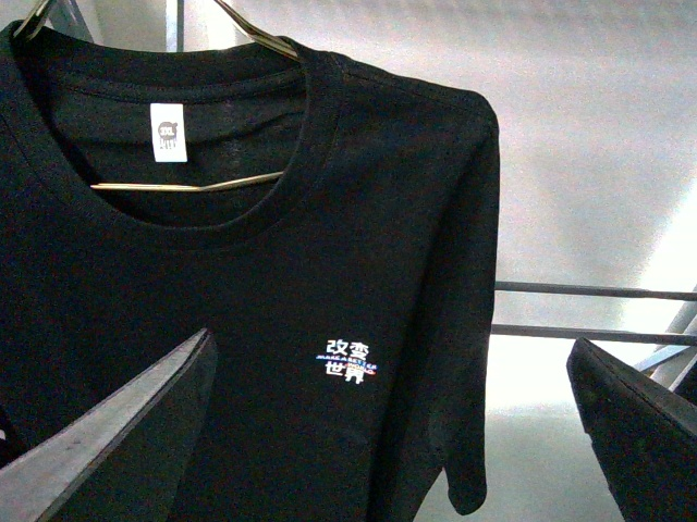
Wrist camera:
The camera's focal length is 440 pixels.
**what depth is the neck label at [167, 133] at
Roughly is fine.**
Around 259 mm.

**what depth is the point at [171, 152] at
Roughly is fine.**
Around 264 mm.

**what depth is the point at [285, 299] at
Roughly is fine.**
Around 298 mm.

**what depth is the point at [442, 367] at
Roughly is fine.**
Around 351 mm.

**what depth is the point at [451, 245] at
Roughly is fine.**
Around 300 mm.

